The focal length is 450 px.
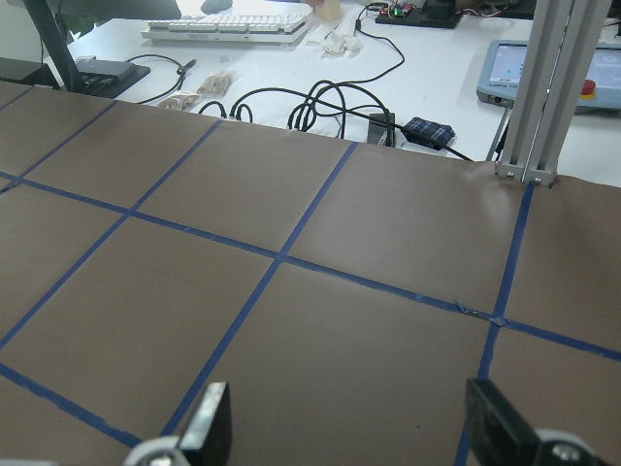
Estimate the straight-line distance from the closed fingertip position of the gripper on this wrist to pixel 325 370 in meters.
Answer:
0.28

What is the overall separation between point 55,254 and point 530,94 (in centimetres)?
60.4

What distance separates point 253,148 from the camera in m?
0.69

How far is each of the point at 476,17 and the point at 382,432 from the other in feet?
3.29

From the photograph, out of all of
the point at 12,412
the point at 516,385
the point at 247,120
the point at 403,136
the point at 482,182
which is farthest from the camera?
the point at 247,120

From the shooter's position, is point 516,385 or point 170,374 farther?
point 170,374

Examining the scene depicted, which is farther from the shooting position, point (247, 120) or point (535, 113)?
point (247, 120)

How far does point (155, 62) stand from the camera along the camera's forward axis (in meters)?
1.09

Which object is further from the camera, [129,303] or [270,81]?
[270,81]

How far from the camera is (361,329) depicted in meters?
0.46

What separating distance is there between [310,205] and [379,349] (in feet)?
0.73

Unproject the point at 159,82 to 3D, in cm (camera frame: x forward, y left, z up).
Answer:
(102.3, 35.8, 33.8)

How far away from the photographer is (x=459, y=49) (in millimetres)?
965

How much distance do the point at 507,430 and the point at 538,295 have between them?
386 millimetres

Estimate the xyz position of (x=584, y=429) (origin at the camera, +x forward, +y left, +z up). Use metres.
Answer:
(0.368, -0.222, -0.165)

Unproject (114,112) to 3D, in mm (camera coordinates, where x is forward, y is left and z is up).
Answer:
(820, 368, 216)

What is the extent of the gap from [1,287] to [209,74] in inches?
25.68

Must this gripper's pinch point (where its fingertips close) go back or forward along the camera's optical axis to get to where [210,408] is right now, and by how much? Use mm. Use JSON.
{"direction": "back", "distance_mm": 31}

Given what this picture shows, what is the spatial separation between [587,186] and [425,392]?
0.34 m

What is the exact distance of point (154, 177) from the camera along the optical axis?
0.67 meters

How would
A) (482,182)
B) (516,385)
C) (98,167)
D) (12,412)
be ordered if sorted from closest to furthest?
(516,385), (12,412), (482,182), (98,167)

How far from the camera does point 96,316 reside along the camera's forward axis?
506 mm

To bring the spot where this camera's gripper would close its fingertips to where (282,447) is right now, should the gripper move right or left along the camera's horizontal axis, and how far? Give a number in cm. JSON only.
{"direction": "left", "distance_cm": 4.0}

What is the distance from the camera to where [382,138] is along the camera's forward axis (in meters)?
0.75

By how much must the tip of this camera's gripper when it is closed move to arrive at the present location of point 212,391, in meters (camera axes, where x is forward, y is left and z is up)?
(-0.019, 0.044, 0.009)

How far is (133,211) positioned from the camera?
623 mm

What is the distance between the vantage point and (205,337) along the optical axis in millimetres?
470
